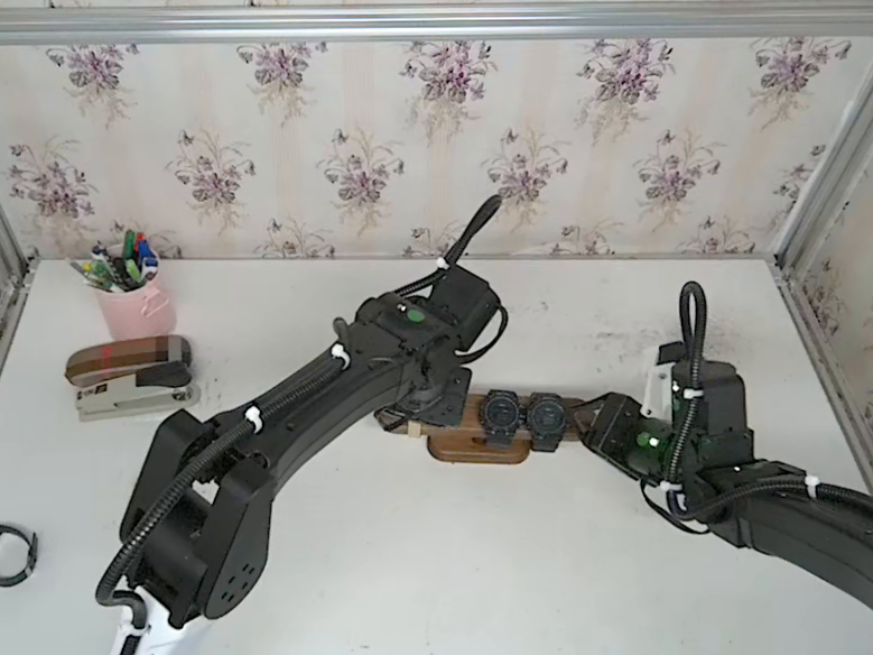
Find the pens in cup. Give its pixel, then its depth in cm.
(127, 269), 103.4 cm
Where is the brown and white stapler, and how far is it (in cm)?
(137, 376), 102.2 cm
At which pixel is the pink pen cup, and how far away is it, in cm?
(144, 312), 104.9 cm
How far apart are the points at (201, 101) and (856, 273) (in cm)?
91.9
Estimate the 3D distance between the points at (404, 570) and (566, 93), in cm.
63.7
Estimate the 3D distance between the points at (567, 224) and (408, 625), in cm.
63.3
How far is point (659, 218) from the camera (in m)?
1.23
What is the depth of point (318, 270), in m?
1.25
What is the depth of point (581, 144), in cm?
112.1
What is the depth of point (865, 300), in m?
1.10
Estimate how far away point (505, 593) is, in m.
0.90
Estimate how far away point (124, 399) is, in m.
1.03
